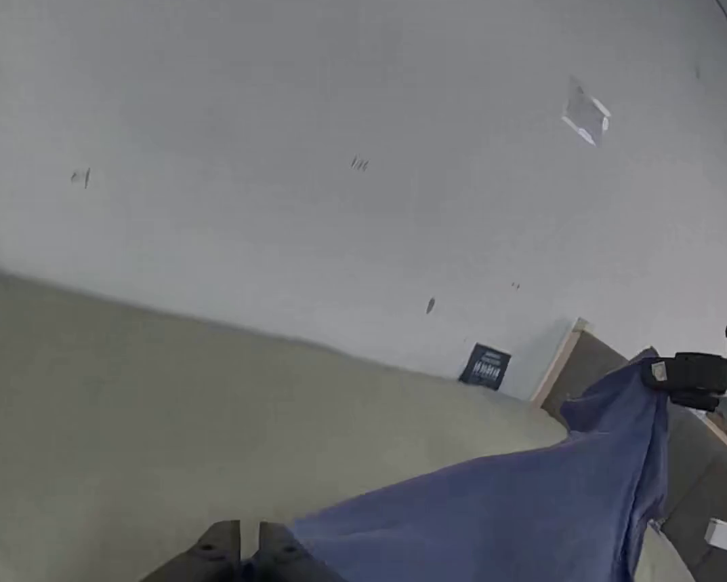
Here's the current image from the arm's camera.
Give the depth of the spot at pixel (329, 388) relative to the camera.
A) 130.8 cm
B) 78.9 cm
B) 78.9 cm
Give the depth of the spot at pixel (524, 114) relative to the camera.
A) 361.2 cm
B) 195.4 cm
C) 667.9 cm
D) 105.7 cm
D) 105.7 cm
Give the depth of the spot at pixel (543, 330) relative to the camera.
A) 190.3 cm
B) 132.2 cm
B) 132.2 cm
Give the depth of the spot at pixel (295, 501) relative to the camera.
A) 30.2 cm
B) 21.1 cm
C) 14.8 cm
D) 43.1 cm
D) 43.1 cm
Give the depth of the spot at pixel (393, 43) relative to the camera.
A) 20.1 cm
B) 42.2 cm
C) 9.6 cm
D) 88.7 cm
D) 88.7 cm
